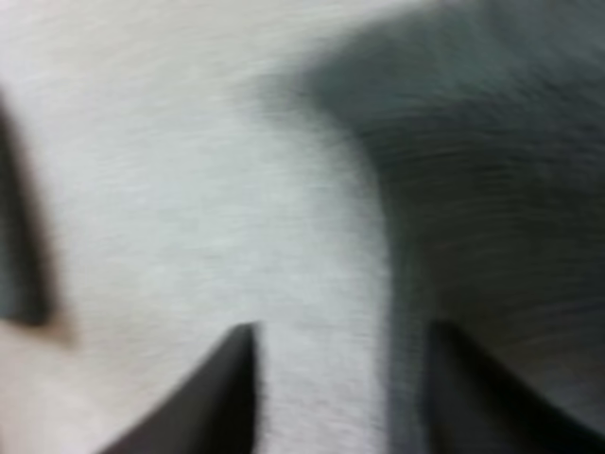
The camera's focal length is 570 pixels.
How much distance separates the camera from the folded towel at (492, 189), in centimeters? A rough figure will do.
Approximately 15 centimeters
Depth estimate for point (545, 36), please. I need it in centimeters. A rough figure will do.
Approximately 14 centimeters
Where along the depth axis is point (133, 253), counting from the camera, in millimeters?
Approximately 284 millimeters
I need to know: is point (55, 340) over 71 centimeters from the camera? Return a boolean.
False
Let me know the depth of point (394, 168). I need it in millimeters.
Approximately 173 millimeters
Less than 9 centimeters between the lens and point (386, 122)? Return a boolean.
False
